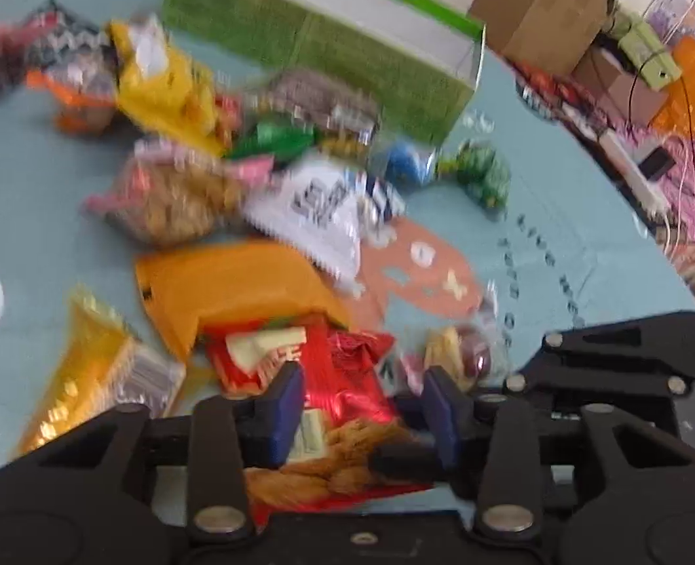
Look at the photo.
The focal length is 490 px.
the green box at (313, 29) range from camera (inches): 13.6
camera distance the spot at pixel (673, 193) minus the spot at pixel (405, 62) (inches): 20.6
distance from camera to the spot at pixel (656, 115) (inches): 44.2
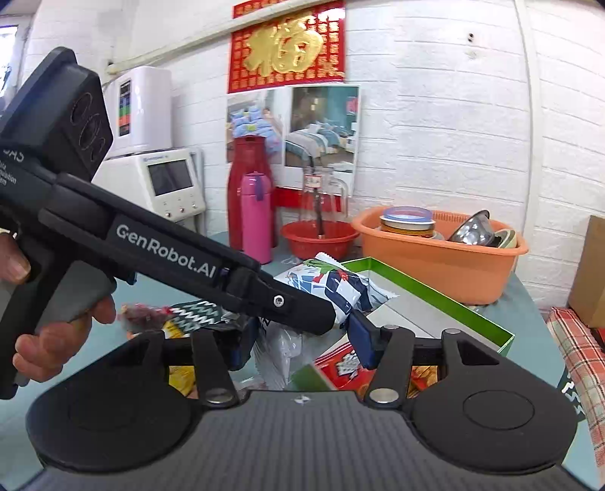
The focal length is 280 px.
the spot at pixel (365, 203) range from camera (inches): 27.7
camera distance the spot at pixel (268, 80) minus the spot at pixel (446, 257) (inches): 11.3
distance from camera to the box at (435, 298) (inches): 13.8
